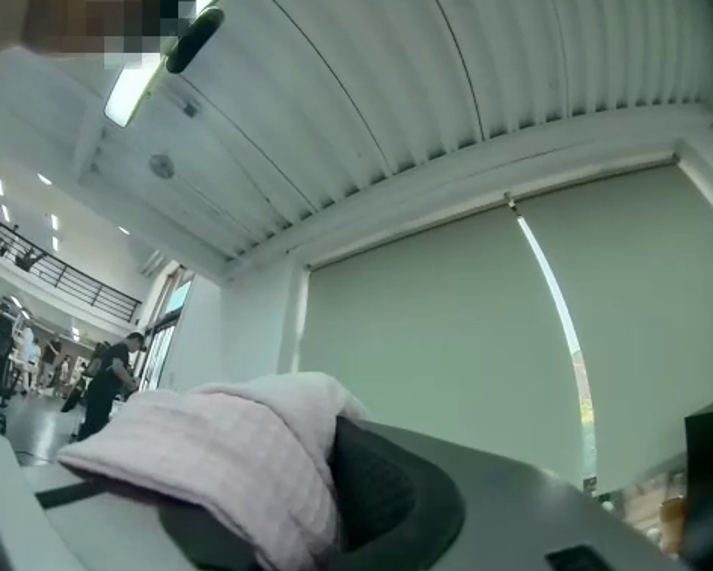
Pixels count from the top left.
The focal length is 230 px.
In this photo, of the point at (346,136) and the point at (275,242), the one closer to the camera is the point at (346,136).
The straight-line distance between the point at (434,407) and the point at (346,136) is 1.8 m.
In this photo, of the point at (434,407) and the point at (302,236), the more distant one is the point at (302,236).
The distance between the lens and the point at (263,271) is 2.3 m.
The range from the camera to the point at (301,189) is 1.9 m.
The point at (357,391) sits 1.4 m from the camera.
